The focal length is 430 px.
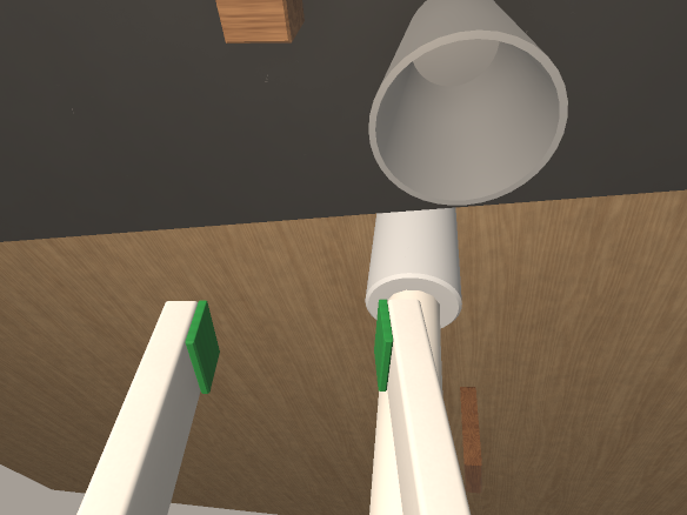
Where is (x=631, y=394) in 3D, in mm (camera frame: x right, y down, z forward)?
(1212, 578, 1834)

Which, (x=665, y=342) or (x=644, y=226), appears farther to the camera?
(x=665, y=342)

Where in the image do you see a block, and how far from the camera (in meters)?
(259, 6), 0.219 meters

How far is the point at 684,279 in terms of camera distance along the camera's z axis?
4.369 ft

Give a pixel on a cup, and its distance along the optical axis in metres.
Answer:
[466, 104], 0.253 metres

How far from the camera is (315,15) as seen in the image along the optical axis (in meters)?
0.253

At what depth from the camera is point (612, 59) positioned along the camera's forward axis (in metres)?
0.249

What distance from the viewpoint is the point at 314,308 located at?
5.602ft

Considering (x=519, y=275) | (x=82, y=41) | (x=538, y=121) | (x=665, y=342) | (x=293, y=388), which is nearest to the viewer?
(x=538, y=121)

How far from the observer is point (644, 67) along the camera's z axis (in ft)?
0.819

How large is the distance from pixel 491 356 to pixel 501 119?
170.6cm

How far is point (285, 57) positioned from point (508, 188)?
0.166m

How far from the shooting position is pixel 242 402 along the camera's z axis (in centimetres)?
245.3

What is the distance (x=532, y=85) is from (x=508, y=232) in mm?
1166

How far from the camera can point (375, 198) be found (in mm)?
345

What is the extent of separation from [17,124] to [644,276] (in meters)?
1.570

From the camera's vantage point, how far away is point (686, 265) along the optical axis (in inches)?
50.81

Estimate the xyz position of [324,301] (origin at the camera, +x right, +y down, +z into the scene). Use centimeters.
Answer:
(-7.6, 17.1, 166.6)

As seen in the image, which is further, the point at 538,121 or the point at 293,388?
the point at 293,388
